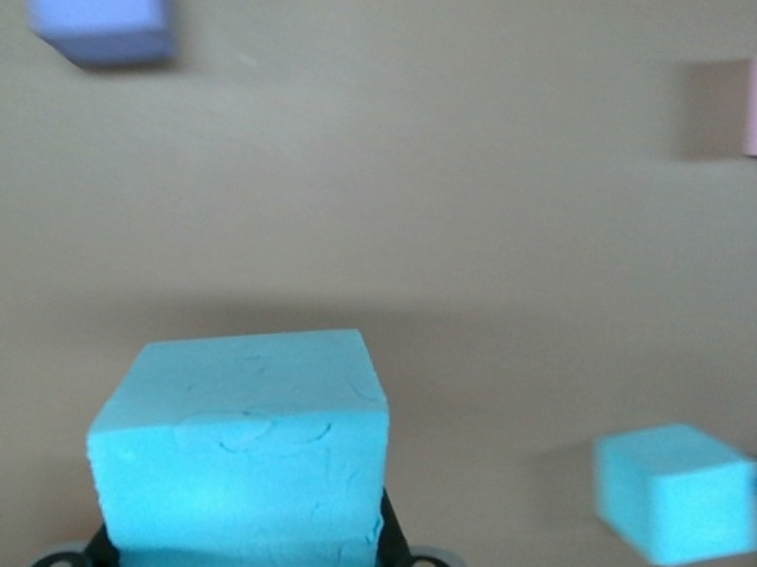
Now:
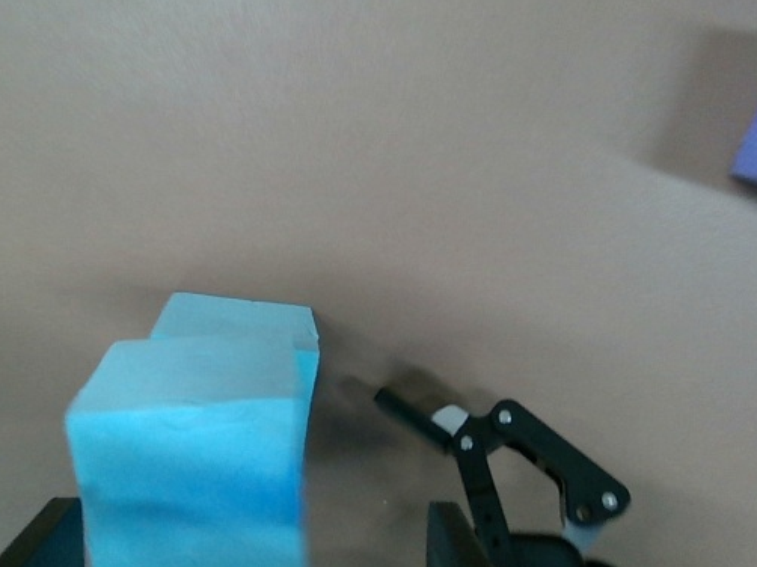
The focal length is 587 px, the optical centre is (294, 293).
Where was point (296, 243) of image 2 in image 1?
[672, 386]
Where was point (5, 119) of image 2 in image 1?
[486, 365]
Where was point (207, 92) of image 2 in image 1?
[605, 314]
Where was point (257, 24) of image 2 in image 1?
[628, 267]
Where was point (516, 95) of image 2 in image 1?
out of view
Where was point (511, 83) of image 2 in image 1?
out of view
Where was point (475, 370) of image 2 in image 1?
out of view
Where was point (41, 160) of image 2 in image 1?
[510, 382]
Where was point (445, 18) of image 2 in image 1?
[739, 230]
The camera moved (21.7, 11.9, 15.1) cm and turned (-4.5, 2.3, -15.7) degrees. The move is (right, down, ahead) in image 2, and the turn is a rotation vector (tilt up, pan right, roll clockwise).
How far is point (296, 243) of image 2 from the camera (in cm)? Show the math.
Same point in image 1: (672, 386)
Lens distortion: small
Corrected for the turn = (672, 386) rotated by (4.5, -2.3, 15.7) degrees = (603, 430)
Disparity in x = 603 - 296 = 307 px
Pixels from centre = 603 - 294 = 309 px
Depth = (focal length · move right - pixels from centre · move ahead) / disparity = (587 · 21.7 - 309 · 15.1) / 307 = (12737.9 - 4665.9) / 307 = 8072 / 307 = 26.3 cm
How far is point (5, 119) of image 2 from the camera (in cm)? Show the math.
Same point in image 1: (486, 365)
Lens distortion: small
Corrected for the turn = (486, 365) rotated by (4.5, -2.3, 15.7) degrees = (439, 363)
Disparity in x = 439 - 5 = 434 px
Pixels from centre = 439 - 294 = 145 px
Depth = (focal length · move right - pixels from centre · move ahead) / disparity = (587 · 21.7 - 145 · 15.1) / 434 = (12737.9 - 2189.5) / 434 = 10548.4 / 434 = 24.3 cm
